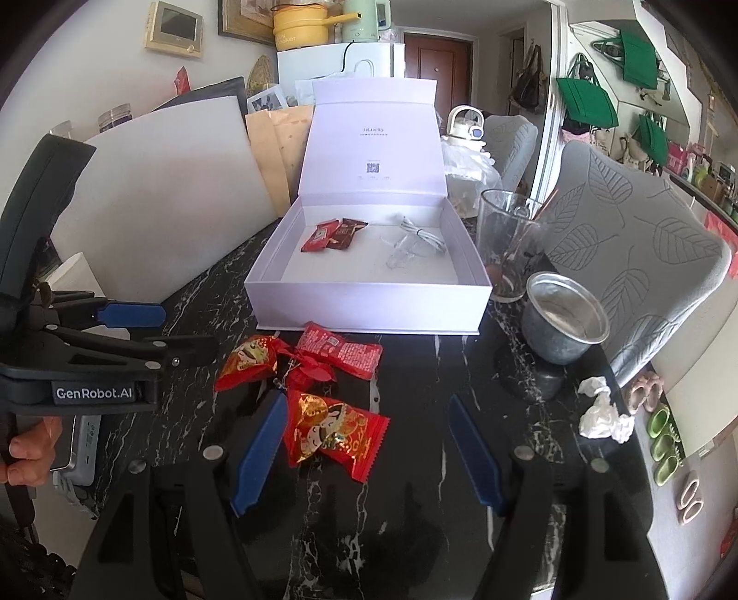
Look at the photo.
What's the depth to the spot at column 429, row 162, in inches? Around 15.4 in.
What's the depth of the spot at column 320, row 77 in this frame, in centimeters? That's 59.0 cm.
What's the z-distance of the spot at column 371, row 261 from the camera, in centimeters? Maybe 35.6 cm.
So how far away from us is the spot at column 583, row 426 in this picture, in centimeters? 18.0 cm, roughly.
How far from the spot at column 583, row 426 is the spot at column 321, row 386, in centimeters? That's roughly 23.6 cm.
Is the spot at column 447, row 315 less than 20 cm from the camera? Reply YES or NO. NO
